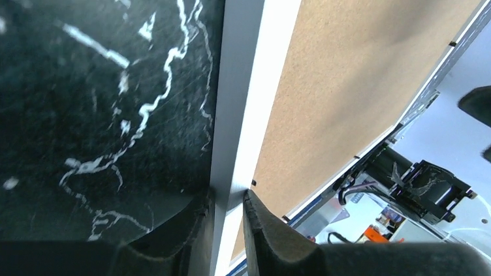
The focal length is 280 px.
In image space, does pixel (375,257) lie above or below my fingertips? below
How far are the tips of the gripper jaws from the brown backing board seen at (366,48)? 4.9 inches
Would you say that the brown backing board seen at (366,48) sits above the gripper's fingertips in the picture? yes
